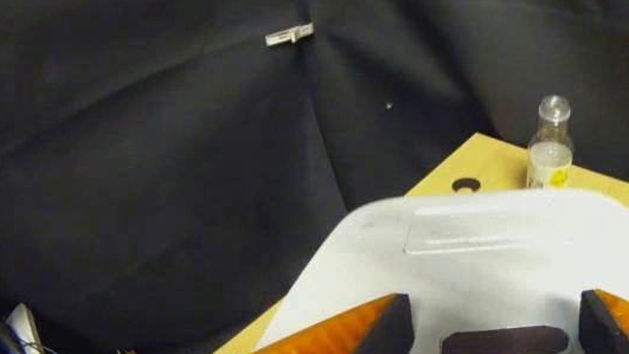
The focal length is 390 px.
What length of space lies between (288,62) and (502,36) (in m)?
0.44

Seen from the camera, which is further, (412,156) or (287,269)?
(287,269)

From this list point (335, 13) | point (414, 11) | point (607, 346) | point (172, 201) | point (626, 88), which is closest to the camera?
point (607, 346)

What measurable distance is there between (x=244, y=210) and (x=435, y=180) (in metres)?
0.47

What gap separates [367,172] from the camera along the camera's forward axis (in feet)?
2.87

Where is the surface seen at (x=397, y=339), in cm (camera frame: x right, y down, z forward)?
(2.7, 7.5, 14.0)

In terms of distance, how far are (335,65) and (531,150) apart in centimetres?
46.3

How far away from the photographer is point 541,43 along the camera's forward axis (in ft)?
1.47

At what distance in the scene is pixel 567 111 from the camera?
374mm

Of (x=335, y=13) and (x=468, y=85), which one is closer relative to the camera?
(x=468, y=85)

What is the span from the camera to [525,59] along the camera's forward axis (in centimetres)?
48.1

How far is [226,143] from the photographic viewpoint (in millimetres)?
796

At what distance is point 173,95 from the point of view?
2.304ft

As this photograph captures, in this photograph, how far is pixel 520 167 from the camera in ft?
1.83

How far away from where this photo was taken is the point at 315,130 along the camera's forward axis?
34.37 inches

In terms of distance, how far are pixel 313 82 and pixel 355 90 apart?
101 mm

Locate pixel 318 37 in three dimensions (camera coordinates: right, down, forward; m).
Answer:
(-0.011, -0.316, 0.739)
